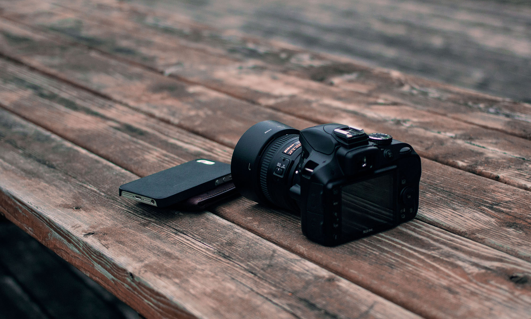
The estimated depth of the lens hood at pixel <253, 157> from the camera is 0.724 metres.
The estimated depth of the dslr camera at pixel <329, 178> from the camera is 0.649 metres.
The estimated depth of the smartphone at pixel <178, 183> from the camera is 0.768 metres.
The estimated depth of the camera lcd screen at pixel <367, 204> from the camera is 0.681 metres.
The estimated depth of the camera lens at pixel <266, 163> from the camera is 0.720 metres.
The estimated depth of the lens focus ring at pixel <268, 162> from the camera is 0.719 metres.
